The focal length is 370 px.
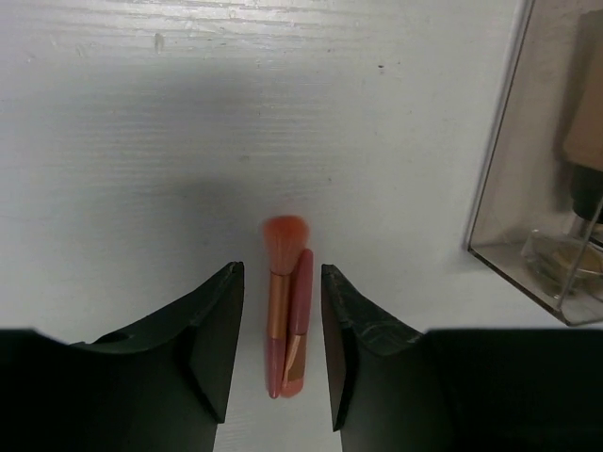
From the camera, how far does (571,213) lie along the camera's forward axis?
0.21 meters

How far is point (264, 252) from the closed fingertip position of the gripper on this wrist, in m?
0.04

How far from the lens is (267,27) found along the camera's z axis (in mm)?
142

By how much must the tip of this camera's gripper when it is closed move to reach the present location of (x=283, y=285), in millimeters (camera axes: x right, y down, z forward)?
(0, 11, 35)

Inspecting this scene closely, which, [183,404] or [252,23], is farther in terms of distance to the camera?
[252,23]

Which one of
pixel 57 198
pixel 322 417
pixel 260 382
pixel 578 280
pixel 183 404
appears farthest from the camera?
pixel 322 417

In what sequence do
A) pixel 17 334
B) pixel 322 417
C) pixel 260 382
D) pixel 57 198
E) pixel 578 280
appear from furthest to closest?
1. pixel 322 417
2. pixel 260 382
3. pixel 578 280
4. pixel 57 198
5. pixel 17 334

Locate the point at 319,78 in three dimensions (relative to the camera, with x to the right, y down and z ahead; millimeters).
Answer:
(11, -63, 154)

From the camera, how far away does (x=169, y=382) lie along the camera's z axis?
64mm

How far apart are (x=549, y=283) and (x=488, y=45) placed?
116 mm

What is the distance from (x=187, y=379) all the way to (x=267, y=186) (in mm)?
107

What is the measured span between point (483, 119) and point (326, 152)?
0.08 metres

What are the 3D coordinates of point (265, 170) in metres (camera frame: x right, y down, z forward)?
(-0.013, -0.026, 0.166)

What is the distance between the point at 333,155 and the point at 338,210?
0.091ft

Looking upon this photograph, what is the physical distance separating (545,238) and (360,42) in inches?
5.76

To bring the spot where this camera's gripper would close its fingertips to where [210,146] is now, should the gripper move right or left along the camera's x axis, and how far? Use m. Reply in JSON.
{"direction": "left", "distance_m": 0.030}

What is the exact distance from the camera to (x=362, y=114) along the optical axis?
0.16 meters

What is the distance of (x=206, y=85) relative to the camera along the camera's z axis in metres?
0.15

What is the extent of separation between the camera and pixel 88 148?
0.480ft

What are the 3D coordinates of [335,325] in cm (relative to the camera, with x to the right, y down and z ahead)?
(1.0, 2.4, 9.1)

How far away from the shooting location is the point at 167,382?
6.4 cm

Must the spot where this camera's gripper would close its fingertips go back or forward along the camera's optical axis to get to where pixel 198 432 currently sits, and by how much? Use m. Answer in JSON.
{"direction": "back", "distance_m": 0.065}

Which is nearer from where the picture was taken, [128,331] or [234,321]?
[128,331]

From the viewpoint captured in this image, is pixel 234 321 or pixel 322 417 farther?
pixel 322 417

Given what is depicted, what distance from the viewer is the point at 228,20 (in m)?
0.14

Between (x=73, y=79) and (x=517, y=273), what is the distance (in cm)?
21.5

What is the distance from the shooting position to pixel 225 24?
5.44 inches
